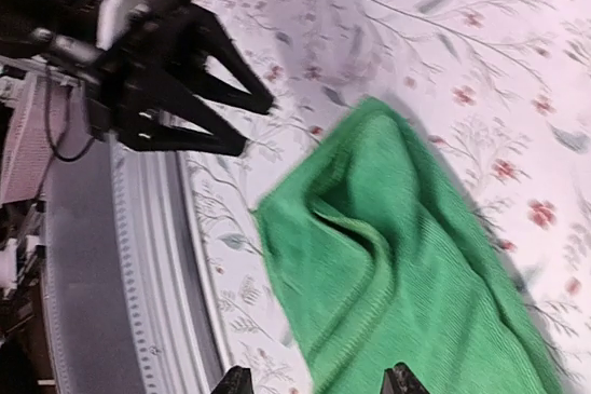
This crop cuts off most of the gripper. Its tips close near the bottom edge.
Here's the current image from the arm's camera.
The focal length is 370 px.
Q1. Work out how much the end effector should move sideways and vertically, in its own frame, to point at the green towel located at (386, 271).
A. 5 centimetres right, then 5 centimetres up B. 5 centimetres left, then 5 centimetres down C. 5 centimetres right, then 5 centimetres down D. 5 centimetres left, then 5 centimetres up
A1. C.

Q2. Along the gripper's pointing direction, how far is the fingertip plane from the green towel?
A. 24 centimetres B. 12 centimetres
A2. B.

